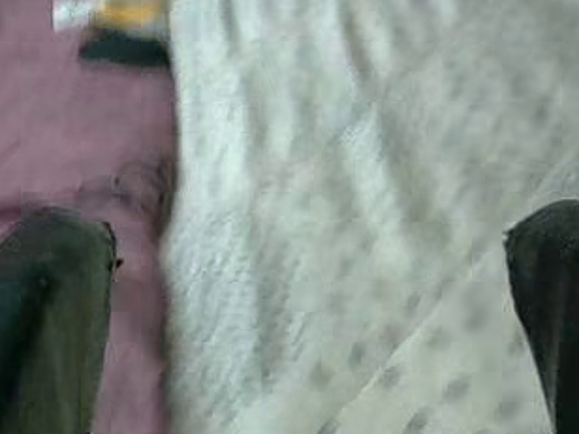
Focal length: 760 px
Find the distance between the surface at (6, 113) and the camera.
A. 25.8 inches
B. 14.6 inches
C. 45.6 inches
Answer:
B
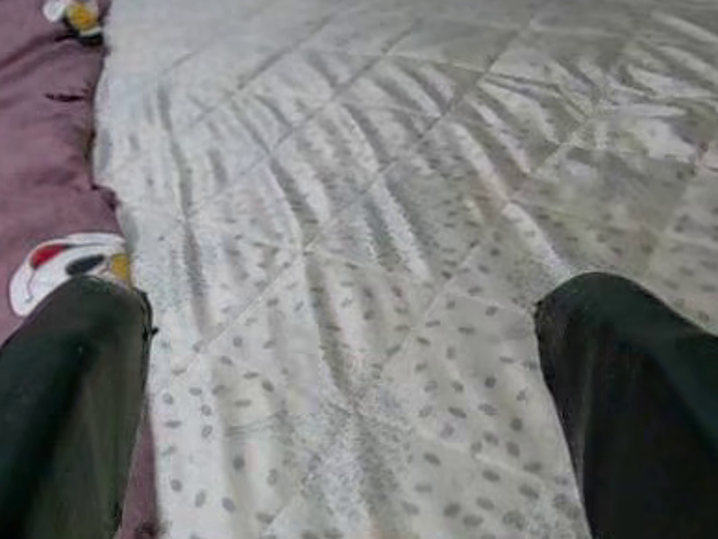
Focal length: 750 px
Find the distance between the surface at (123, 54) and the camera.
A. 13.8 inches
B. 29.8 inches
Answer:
B
